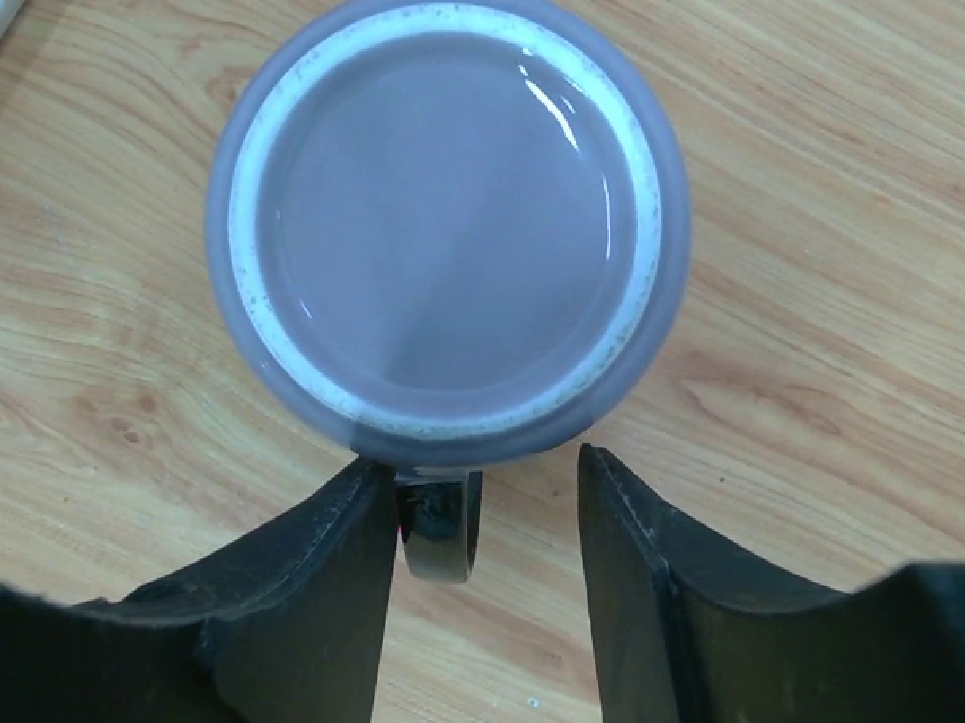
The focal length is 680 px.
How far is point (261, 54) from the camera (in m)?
0.191
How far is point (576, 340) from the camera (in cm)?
11.0
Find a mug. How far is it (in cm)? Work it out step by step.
Location: (447, 194)
Edges: (252, 81), (618, 400)
Size in the image = sqrt((618 - 252)**2 + (400 - 81)**2) = 486 px
Real size ~ 7.7 cm
Depth = focal length * real size / size in the image = 680 * 7.7 / 486 = 10.8 cm
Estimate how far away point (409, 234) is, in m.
0.110
